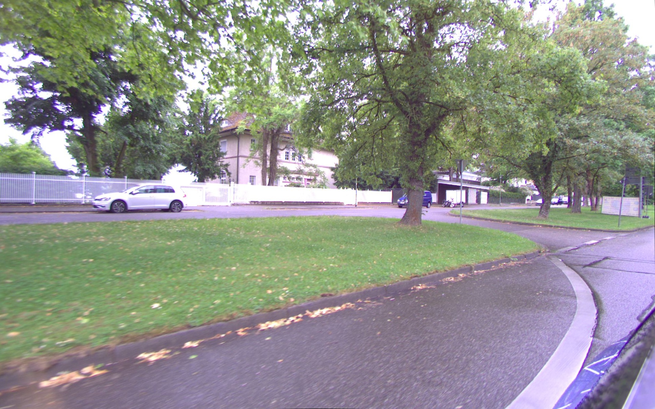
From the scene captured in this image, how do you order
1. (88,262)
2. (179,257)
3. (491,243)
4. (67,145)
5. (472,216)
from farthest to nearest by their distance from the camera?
(67,145)
(472,216)
(491,243)
(179,257)
(88,262)

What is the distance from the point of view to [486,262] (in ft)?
26.7

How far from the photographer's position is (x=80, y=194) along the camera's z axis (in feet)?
62.1

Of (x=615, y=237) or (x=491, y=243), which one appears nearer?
(x=491, y=243)

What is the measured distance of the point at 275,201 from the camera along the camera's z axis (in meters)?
27.8

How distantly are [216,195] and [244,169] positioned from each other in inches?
381

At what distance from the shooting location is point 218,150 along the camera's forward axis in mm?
36912

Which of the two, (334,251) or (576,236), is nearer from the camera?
(334,251)

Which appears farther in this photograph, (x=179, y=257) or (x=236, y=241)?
(x=236, y=241)

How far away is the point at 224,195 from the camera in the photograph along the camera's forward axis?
2535 cm

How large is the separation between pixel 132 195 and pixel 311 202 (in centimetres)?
1657

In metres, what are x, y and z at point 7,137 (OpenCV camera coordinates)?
(-29.88, -5.79, 32.07)

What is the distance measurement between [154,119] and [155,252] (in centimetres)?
1826

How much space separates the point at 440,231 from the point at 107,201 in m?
14.5

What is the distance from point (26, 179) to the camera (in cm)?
1758

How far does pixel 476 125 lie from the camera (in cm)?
1562

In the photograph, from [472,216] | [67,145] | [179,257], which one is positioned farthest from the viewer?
[67,145]

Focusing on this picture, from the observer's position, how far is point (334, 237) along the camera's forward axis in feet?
31.0

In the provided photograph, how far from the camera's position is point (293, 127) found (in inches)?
495

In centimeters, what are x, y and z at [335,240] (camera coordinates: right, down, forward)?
(32, 103, 916)

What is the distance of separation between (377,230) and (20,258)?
874 cm

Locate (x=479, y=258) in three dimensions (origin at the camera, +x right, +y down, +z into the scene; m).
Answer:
(3.79, 1.35, 8.23)

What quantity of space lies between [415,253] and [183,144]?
26827 mm
